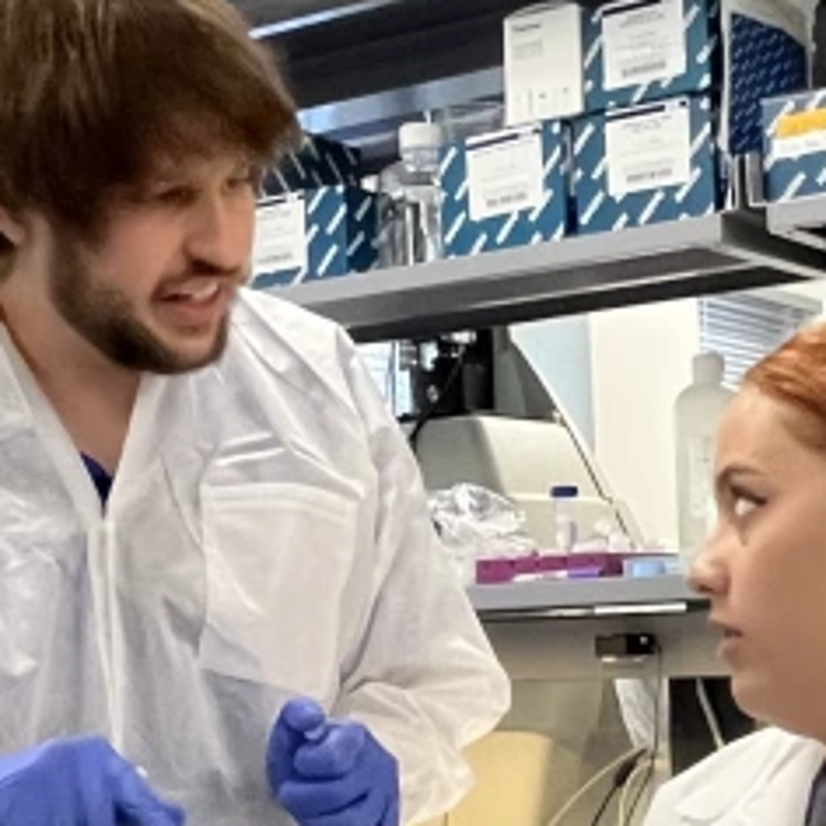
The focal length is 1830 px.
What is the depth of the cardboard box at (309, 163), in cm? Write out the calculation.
Endpoints: (264, 185), (365, 172)
Actual span ≈ 12.9 cm
Span in pixels = √((365 - 264)² + (185 - 172)²) = 102 px
Depth = focal length · actual span / span in pixels = 1830 · 12.9 / 102 = 231.4 cm
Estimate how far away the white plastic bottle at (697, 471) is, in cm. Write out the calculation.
Endpoints: (713, 352), (684, 564)
Actual span ≈ 27.1 cm
Span in pixels = √((713 - 684)² + (564 - 352)²) = 214 px
Depth = focal length · actual span / span in pixels = 1830 · 27.1 / 214 = 231.7 cm
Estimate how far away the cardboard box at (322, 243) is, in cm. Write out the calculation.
Endpoints: (254, 236), (376, 236)
Actual span ≈ 14.8 cm
Span in pixels = 376 - 254 = 122 px
Depth = focal length · actual span / span in pixels = 1830 · 14.8 / 122 = 222.0 cm
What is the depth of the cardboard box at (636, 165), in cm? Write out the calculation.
Endpoints: (572, 165), (717, 165)
Actual span ≈ 15.3 cm
Span in pixels = 717 - 572 = 145 px
Depth = focal length · actual span / span in pixels = 1830 · 15.3 / 145 = 193.1 cm
